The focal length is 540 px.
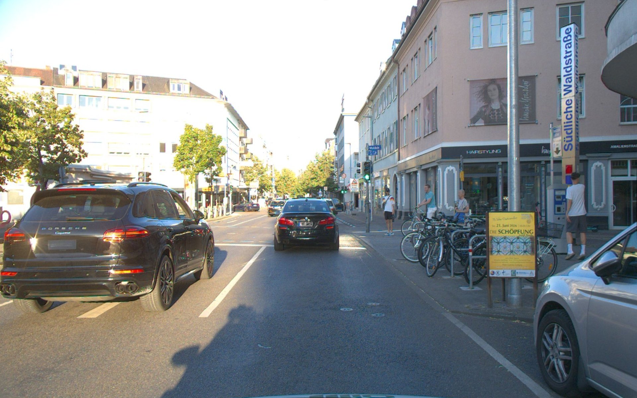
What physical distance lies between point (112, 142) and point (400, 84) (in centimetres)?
5330

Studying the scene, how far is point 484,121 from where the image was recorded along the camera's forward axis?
2557cm

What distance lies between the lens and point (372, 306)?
7.68m

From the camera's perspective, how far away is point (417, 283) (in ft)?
31.7

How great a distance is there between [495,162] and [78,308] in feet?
71.6

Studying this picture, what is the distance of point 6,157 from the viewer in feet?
63.3

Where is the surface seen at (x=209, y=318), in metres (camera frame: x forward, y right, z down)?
(6.78, -1.45, 1.49)

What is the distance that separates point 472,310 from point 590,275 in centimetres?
332

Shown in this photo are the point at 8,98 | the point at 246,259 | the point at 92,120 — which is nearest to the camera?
the point at 246,259

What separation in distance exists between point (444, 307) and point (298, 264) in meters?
5.28

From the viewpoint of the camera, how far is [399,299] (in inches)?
318

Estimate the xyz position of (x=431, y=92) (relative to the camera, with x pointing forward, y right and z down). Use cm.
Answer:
(2832, 571, -521)

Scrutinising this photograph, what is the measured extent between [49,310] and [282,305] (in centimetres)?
317

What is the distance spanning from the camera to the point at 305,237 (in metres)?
14.5

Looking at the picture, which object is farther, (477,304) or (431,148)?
(431,148)

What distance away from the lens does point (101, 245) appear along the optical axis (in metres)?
6.22

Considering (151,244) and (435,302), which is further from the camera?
(435,302)

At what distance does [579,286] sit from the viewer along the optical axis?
4061 mm

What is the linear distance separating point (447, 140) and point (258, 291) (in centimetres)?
1915

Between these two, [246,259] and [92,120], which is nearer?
[246,259]

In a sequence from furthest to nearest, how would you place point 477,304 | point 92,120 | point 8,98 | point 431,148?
point 92,120
point 431,148
point 8,98
point 477,304

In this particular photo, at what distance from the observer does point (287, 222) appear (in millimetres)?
14493

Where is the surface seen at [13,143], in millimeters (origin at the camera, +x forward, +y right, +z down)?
(20211, -11716, -1897)
